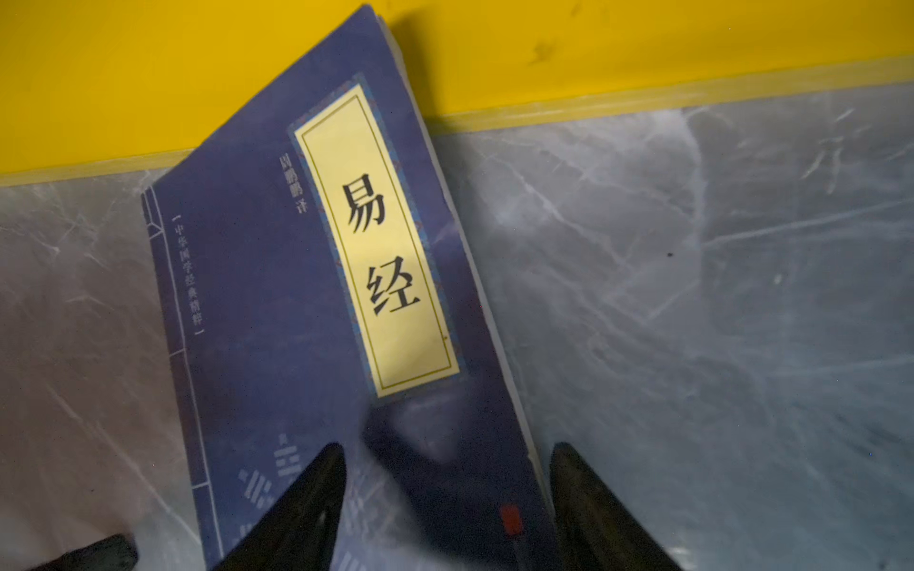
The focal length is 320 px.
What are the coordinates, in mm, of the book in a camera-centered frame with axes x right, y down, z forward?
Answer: -40, 19, 111
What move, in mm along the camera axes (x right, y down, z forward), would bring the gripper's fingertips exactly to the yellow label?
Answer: -25, -72, 11
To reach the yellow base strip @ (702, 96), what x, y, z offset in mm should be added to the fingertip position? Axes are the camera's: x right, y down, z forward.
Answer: 82, -103, 6
